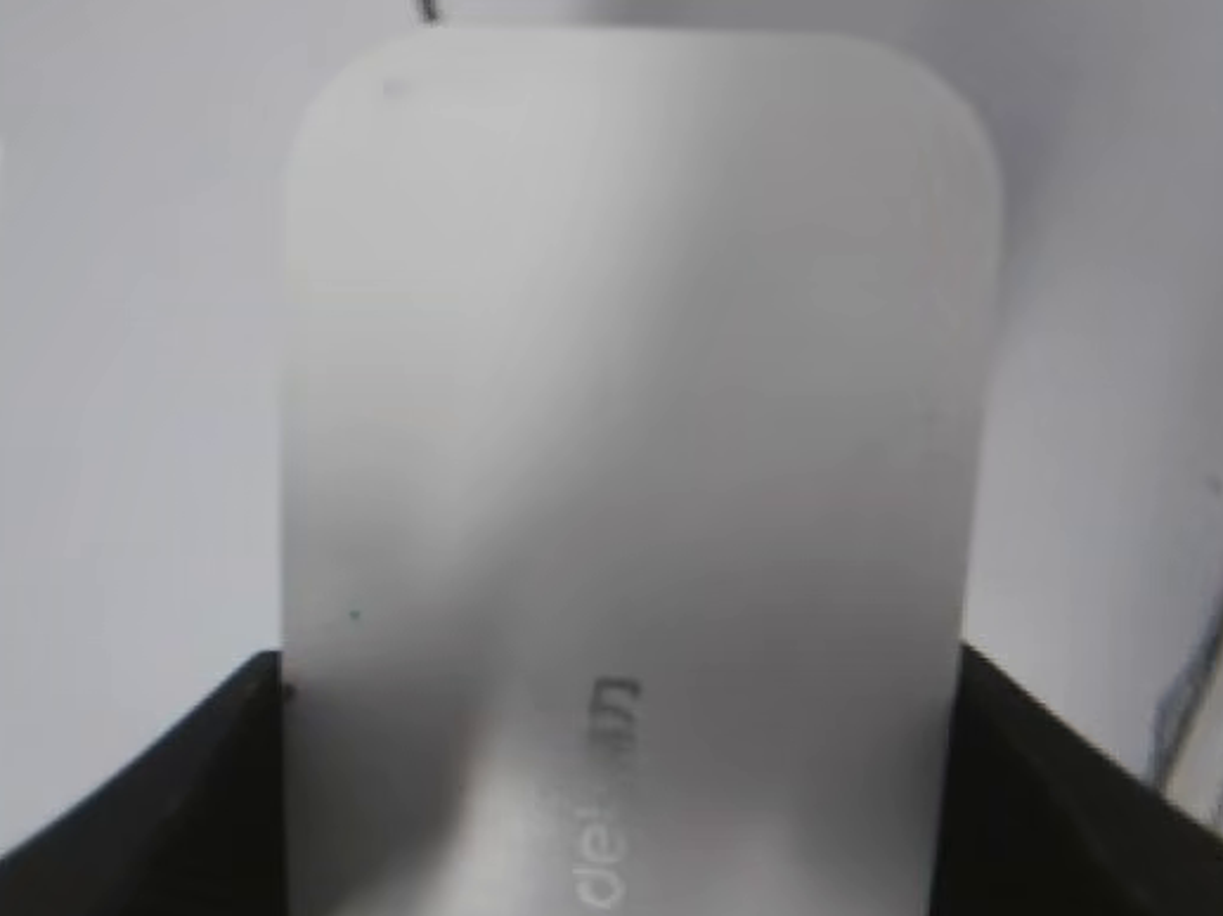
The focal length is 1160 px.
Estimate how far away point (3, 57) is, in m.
0.225
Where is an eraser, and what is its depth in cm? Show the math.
Pixel: (623, 545)
Edges: (285, 557), (966, 557)
Apparent size = 966 - 285 = 681 px
Real size: about 6.0 cm
Distance = focal length * real size / apparent size = 1160 * 6.0 / 681 = 10.2 cm
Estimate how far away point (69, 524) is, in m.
0.240
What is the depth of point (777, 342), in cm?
9.7
